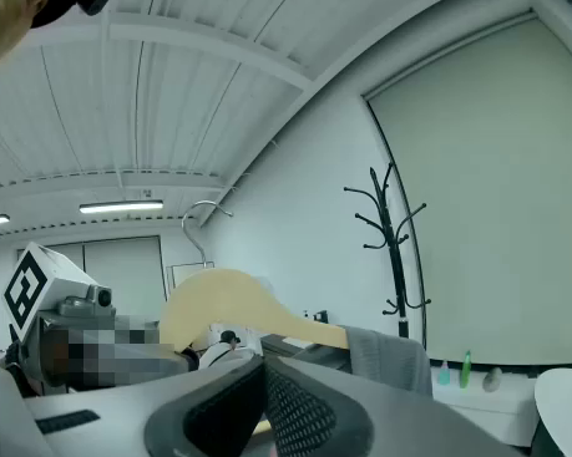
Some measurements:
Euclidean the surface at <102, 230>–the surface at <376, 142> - 480 centimetres
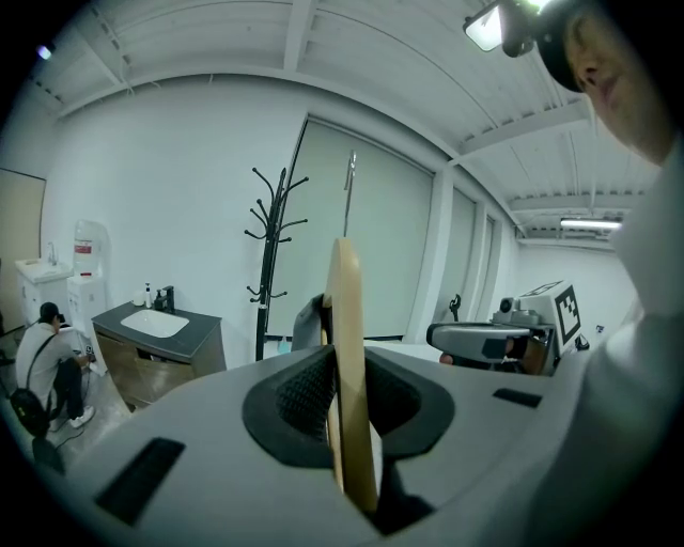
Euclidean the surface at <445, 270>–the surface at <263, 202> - 213 centimetres
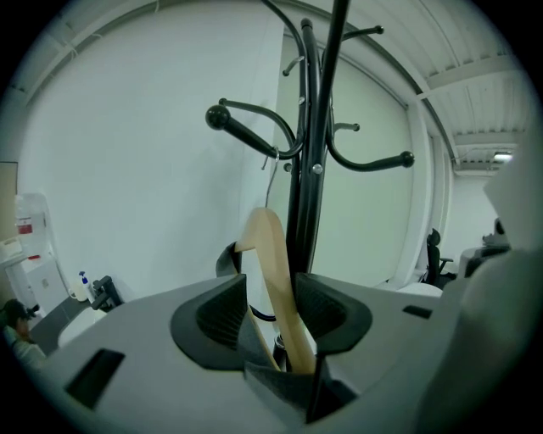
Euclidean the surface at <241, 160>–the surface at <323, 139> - 32 centimetres
